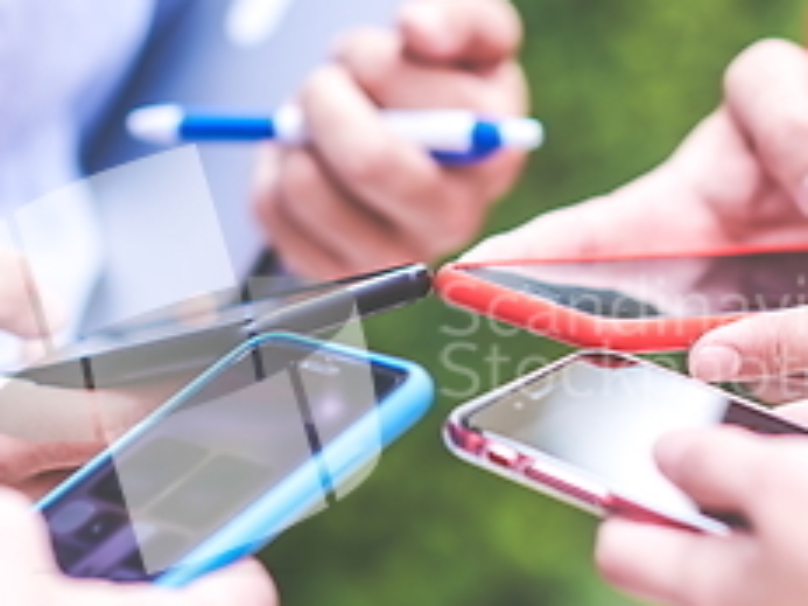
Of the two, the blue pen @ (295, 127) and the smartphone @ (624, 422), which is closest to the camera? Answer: The smartphone is nearer the lens.
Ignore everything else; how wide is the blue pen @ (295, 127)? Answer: The blue pen @ (295, 127): about 1.0 centimeters.
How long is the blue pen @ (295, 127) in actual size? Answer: My estimate is 12.2 centimeters.
